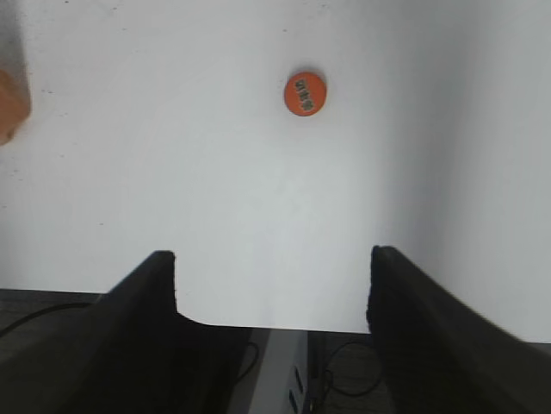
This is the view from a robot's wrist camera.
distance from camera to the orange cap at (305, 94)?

That's 274 millimeters.

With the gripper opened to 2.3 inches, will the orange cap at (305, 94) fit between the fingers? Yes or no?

Yes

